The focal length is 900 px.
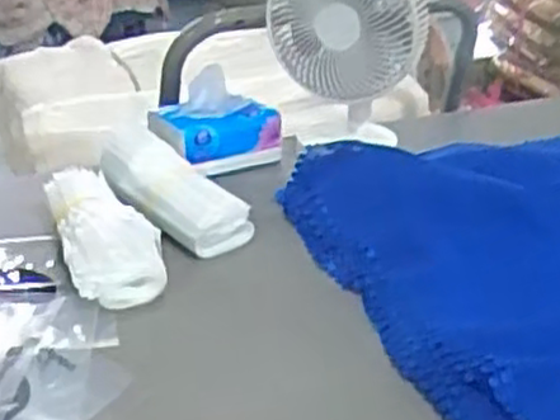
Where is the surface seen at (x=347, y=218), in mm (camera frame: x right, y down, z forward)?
(68, 9, 911)

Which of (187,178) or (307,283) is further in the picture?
(187,178)

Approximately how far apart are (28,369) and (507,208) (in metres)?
0.476

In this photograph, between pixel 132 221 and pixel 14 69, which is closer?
pixel 132 221

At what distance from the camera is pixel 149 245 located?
0.783m

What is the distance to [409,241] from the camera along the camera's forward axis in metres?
0.860

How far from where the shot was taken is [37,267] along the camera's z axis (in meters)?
0.845

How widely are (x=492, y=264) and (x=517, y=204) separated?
0.386 feet

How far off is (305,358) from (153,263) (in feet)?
0.545

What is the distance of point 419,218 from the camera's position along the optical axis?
890 mm

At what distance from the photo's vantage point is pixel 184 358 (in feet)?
2.340

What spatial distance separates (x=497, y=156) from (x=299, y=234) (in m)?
0.243

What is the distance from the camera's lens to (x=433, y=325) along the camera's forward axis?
28.79 inches

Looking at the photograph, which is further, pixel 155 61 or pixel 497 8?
pixel 497 8

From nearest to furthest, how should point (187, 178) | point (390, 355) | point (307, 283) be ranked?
point (390, 355) → point (307, 283) → point (187, 178)

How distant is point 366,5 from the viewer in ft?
3.233

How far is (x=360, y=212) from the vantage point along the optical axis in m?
0.909

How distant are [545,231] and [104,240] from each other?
40.8cm

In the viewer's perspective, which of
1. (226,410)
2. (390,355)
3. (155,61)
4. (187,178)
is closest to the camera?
(226,410)

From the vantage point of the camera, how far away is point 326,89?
1.097 m

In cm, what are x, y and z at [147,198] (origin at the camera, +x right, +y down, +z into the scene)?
(-14.0, -1.2, 94.8)

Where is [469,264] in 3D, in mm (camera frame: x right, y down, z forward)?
(168, 48, 798)
